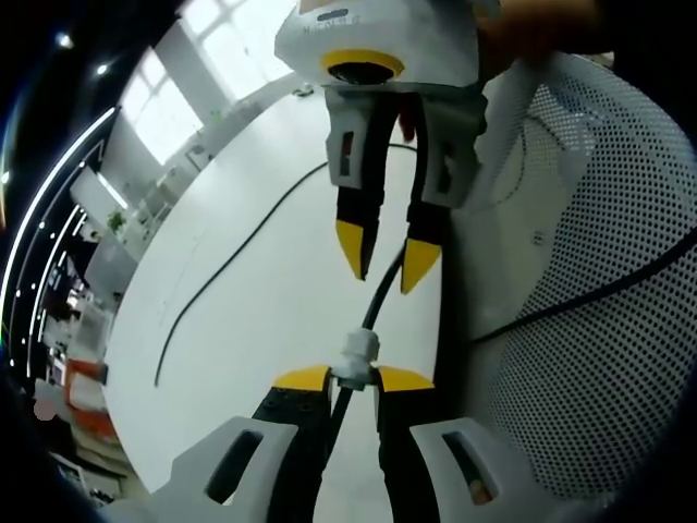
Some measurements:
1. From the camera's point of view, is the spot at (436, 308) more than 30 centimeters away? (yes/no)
no
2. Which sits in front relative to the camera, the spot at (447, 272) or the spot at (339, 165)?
the spot at (339, 165)
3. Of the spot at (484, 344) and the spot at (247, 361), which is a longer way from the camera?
the spot at (247, 361)
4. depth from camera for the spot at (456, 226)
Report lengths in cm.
26.7 centimeters
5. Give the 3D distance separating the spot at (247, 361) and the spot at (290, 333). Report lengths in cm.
7.6 centimeters
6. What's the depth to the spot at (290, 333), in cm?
26.8 centimeters
